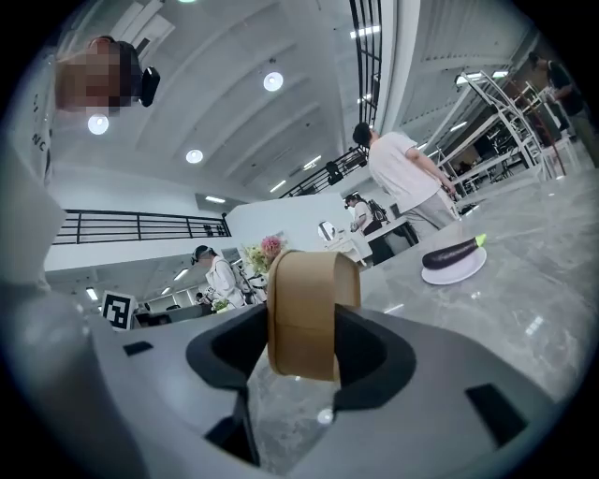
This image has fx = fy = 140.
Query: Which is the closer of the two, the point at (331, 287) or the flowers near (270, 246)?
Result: The point at (331, 287), I think.
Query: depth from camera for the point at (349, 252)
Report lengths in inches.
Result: Around 127.4 inches.
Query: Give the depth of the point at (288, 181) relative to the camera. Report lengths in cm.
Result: About 621.7 centimetres from the camera.
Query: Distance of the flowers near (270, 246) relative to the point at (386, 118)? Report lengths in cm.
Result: Somewhere around 340.1 centimetres.
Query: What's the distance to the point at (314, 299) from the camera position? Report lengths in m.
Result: Maybe 0.086 metres.
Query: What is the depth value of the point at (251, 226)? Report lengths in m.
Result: I'd say 4.197 metres.
